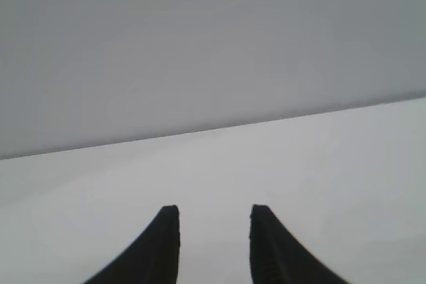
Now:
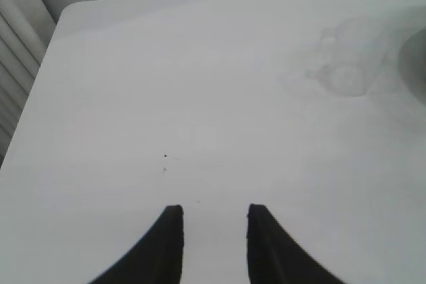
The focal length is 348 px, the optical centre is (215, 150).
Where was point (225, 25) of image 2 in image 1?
[208, 214]
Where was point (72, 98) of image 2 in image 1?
out of view
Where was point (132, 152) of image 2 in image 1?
out of view
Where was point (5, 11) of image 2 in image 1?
out of view
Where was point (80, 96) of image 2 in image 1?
out of view
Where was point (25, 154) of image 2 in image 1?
out of view
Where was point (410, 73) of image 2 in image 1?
out of view
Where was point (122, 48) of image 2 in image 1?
[5, 277]
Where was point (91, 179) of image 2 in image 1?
out of view
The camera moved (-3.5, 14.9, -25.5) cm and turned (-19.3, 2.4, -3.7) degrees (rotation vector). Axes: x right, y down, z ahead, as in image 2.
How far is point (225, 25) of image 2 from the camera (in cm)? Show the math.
Same point in image 1: (208, 214)
Lens distortion: small
Corrected for the turn = (208, 214) rotated by (19.3, -2.4, 3.7) degrees = (193, 95)
Disparity in y = 95 − 25 = 70 px
Pixels from centre = 95 − 150 = -55 px
Depth = (focal length × move down − pixels from centre × move ahead) / disparity = (348 × 14.9 − (-55) × (-25.5)) / 70 = (5185.2 − 1402.5) / 70 = 3782.7 / 70 = 54.0 cm
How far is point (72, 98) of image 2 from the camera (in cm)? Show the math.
Same point in image 1: out of view, so can't triangulate
Depth by eye ≈ 48.1 cm
